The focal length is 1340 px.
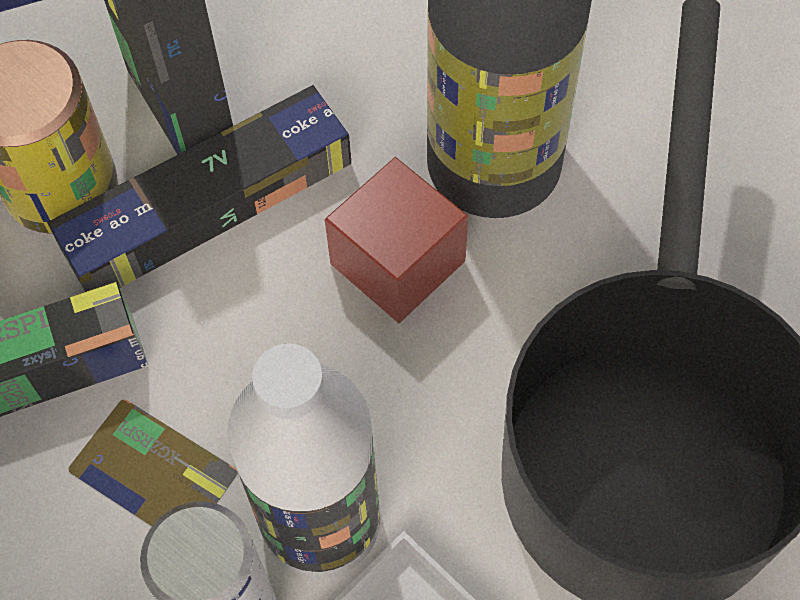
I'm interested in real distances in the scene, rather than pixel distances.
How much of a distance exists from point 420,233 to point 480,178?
6.0 cm

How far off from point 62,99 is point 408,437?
10.97 inches

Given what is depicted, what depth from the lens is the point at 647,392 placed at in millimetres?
797

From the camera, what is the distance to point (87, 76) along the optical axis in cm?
90.7

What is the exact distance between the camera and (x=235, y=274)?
0.840 metres

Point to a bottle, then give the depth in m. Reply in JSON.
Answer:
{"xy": [307, 462], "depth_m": 0.608}

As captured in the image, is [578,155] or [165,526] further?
[578,155]

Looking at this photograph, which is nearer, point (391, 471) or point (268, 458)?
point (268, 458)

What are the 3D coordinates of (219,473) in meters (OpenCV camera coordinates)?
(-0.105, 0.101, 0.782)

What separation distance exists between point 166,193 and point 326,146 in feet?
0.338

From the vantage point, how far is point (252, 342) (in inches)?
32.25

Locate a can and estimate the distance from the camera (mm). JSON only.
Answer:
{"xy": [47, 136], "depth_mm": 761}

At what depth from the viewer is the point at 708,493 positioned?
76.9 centimetres

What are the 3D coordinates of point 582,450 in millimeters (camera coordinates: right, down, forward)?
(106, 87, 781)

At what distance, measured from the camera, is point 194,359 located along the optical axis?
32.08 inches

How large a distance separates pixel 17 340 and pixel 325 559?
0.219 metres

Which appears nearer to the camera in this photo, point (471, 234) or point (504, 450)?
point (504, 450)

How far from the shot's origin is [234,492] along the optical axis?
778mm

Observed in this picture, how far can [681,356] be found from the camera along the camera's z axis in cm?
80.7
